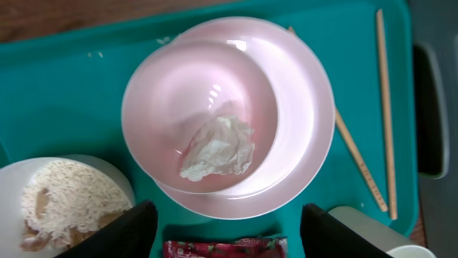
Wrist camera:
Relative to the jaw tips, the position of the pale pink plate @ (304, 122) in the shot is higher.
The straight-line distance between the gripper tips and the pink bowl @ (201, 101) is 141 mm.
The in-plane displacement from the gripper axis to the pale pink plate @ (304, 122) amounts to 76 mm to the right and 25 mm down.
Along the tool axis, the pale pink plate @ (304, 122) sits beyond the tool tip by 145 mm.
